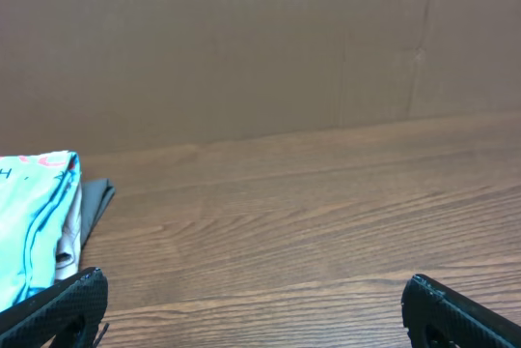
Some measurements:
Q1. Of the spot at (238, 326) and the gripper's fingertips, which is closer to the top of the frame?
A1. The gripper's fingertips.

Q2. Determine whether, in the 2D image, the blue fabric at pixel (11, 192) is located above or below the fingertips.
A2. Above.

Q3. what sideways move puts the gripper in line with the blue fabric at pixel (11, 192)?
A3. Left by 261 mm.

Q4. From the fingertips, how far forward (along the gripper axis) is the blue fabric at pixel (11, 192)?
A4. Approx. 215 mm.

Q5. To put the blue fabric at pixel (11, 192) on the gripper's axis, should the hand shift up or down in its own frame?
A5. Down.

